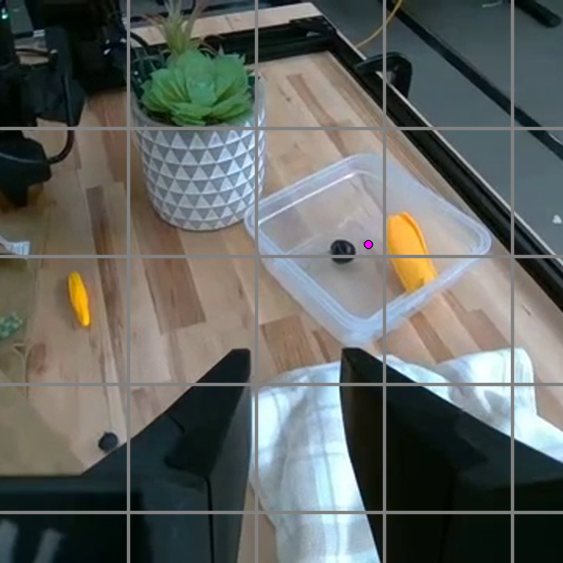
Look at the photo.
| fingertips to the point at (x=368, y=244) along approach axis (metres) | 0.412 |
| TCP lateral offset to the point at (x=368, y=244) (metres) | right: 0.108 |
